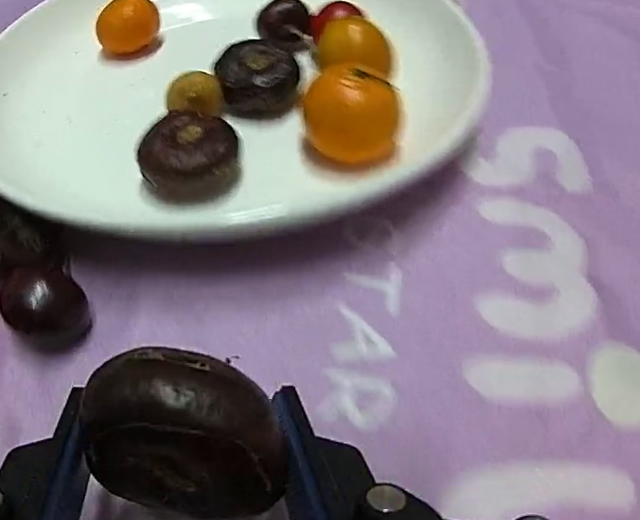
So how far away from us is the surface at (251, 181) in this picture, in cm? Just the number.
19.8
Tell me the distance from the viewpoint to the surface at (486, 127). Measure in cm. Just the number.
23.3
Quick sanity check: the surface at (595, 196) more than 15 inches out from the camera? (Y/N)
N
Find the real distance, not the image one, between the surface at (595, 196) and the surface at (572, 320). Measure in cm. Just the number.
6.9
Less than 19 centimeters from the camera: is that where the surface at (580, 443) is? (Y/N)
Y
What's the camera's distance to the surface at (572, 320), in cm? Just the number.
16.9
